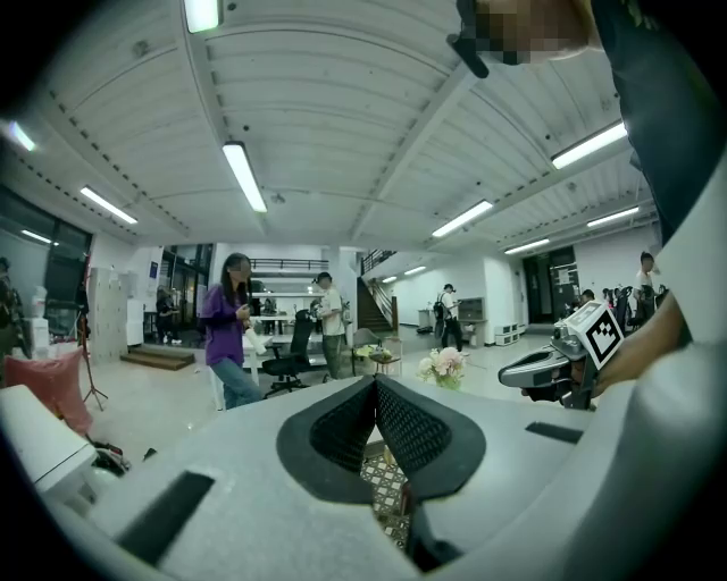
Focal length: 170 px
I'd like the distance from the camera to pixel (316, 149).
1.55m.
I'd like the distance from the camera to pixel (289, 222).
3.16m.
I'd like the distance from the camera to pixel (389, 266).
5.46m.
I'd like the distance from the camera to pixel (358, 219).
3.15m.
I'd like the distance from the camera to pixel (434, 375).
0.48m.
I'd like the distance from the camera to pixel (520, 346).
3.26m.
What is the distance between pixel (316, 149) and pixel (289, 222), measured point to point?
1.93m.
